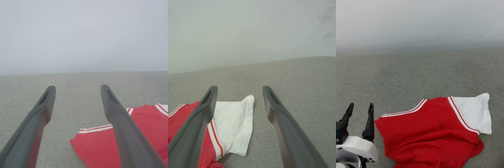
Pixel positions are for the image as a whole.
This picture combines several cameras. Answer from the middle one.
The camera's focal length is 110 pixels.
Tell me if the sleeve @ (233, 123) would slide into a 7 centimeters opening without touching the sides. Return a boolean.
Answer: False
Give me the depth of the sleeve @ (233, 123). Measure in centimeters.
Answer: 25.3 centimeters
